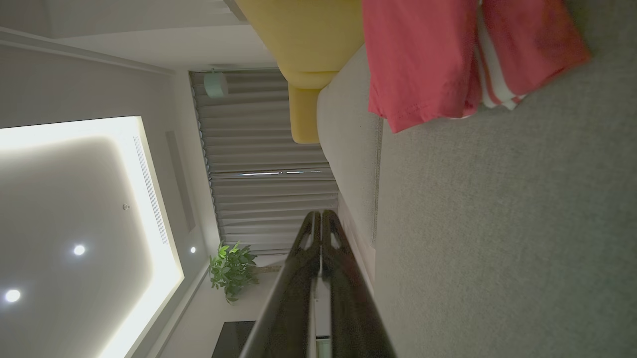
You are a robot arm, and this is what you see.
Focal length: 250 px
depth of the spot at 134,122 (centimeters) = 250
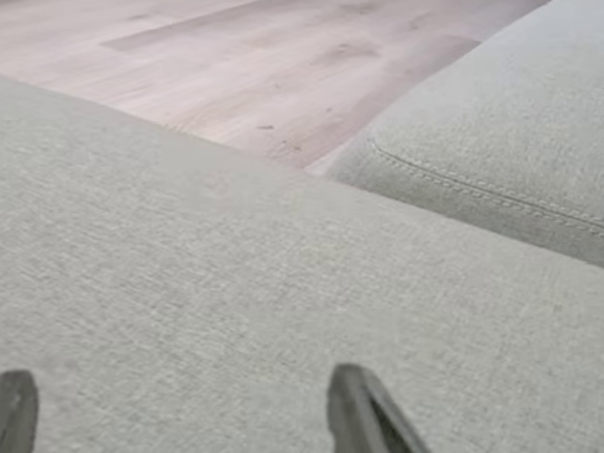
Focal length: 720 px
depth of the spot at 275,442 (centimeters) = 18
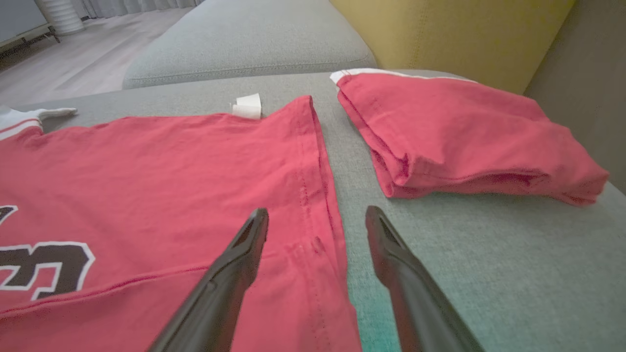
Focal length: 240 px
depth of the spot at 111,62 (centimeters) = 154
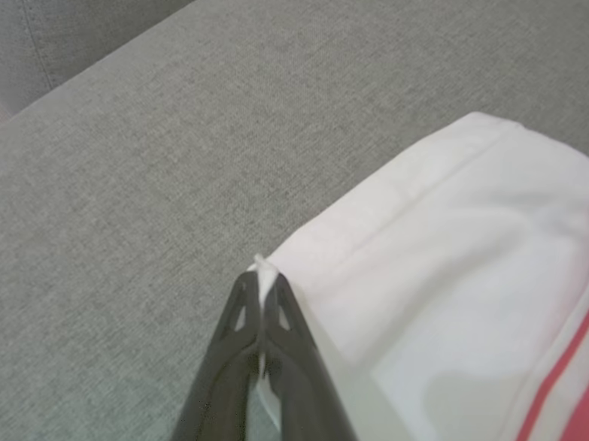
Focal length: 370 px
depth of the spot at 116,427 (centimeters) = 11
